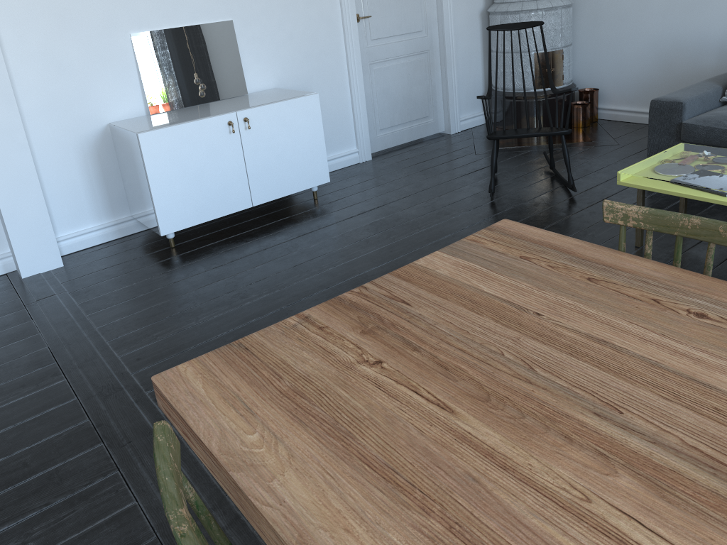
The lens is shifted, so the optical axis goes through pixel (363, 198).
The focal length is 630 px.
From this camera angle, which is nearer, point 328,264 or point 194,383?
point 194,383

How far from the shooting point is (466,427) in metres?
0.97

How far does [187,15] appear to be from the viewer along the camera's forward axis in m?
4.03

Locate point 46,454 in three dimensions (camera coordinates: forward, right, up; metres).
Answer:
(2.10, -1.07, -0.86)

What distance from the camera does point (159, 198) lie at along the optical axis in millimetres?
3580

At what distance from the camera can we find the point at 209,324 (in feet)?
9.28

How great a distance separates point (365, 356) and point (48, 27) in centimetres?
325

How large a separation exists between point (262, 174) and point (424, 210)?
1051mm

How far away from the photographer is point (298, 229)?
12.6ft

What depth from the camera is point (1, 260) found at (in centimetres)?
365

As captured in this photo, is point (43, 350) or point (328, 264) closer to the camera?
point (43, 350)

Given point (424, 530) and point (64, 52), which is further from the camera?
point (64, 52)

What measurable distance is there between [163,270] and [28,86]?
132 cm

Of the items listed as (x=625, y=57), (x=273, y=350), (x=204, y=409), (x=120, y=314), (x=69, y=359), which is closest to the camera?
(x=204, y=409)

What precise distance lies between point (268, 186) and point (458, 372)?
3025mm

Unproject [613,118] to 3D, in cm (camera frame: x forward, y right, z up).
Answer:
(551, 220, 70)

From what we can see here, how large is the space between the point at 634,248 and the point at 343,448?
254cm

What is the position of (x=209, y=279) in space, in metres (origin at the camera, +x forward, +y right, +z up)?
(3.28, -0.81, -0.43)

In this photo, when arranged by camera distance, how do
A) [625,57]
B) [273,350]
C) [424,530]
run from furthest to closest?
1. [625,57]
2. [273,350]
3. [424,530]

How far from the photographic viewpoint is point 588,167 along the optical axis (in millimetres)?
4354

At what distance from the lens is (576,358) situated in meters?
1.11

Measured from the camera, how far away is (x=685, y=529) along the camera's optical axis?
76 cm

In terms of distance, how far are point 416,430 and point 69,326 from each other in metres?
2.47
